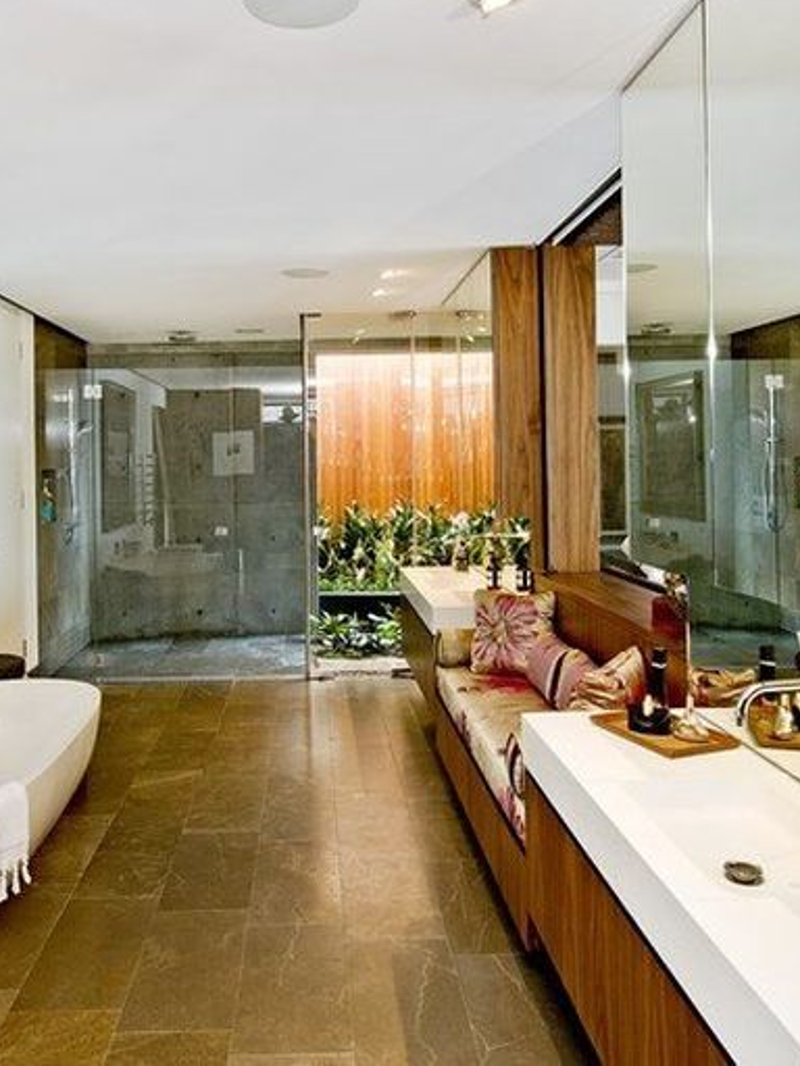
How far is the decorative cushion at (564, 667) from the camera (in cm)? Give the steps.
Opposite edges: (529, 648), (582, 681)
Actual span ~ 23.9 cm
Span in the image = sqrt((582 - 529)**2 + (681 - 648)**2) = 62 px
Focal length ~ 810 px
Depth = focal length * actual span / span in the image = 810 * 23.9 / 62 = 312.2 cm
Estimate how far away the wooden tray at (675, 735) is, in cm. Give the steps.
Opposite edges: (600, 728), (741, 741)
Actual span ~ 32.6 cm
Span in the image = sqrt((741 - 600)**2 + (741 - 728)**2) = 142 px
Depth = focal length * actual span / span in the image = 810 * 32.6 / 142 = 186.0 cm
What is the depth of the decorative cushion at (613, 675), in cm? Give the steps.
Opposite edges: (569, 707), (645, 662)
Actual span ~ 25.7 cm
Span in the image = sqrt((645 - 569)**2 + (707 - 662)**2) = 88 px
Depth = focal length * actual span / span in the image = 810 * 25.7 / 88 = 236.6 cm
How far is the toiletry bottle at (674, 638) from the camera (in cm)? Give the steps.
Opposite edges: (669, 573), (673, 706)
Actual span ~ 37.6 cm
Span in the image = sqrt((673 - 669)**2 + (706 - 573)**2) = 133 px
Depth = focal length * actual span / span in the image = 810 * 37.6 / 133 = 229.0 cm
